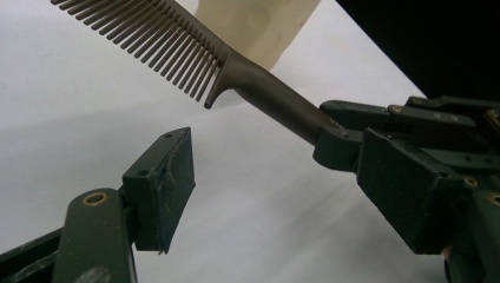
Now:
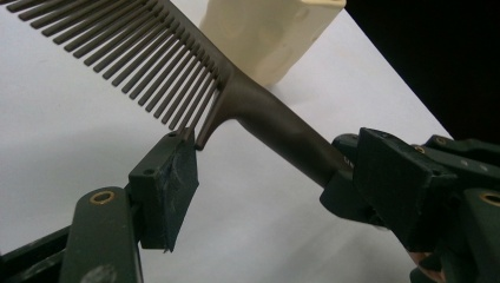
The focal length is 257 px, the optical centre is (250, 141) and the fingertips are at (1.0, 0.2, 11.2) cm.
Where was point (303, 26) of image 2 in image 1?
[289, 9]
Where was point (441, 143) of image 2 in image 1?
[417, 102]
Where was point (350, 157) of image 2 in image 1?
[336, 118]
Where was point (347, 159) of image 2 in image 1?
[332, 119]
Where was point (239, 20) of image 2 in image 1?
[230, 8]
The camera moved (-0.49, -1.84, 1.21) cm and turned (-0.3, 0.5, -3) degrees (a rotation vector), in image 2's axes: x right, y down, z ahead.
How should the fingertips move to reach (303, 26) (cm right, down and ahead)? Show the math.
Match in image 1: (289, 9)
Lens distortion: small, but the point shifts too little to triangulate reliably
Depth ≈ 19.5 cm
Right of the camera = (x - centre x) * depth / focal length = (303 - 250) * 19.5 / 257 = 4.0 cm
Down from the camera = (y - centre y) * depth / focal length = (26 - 141) * 19.5 / 257 = -8.7 cm
Offset = (right, down, depth) - fingertips = (4.0, -8.7, 19.5) - (1.0, 0.2, 11.2) = (3.0, -8.9, 8.3) cm
Would the fingertips close on that exact spot? no
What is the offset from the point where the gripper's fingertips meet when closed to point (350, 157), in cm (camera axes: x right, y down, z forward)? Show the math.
Match in image 1: (336, 118)
Lens distortion: small
Without the rotation = (336, 118) rotated by (0.3, -0.5, 3) degrees = (335, 121)
Disparity in y = 121 - 157 = -36 px
Pixels from centre = 121 - 141 = -20 px
Depth = (focal length * move down - pixels from centre * move ahead) / disparity = (257 * (-1.84) - (-20) * 1.21) / (-36) = (-472.88 - (-24.2)) / (-36) = -448.68 / (-36) = 12.5 cm
Right of the camera = (x - centre x) * depth / focal length = (350 - 250) * 12.5 / 257 = 4.9 cm
Down from the camera = (y - centre y) * depth / focal length = (157 - 141) * 12.5 / 257 = 0.8 cm
Offset = (right, down, depth) - fingertips = (4.9, 0.8, 12.5) - (1.0, 0.2, 11.2) = (3.9, 0.6, 1.3) cm
Would the fingertips close on that exact spot? maybe
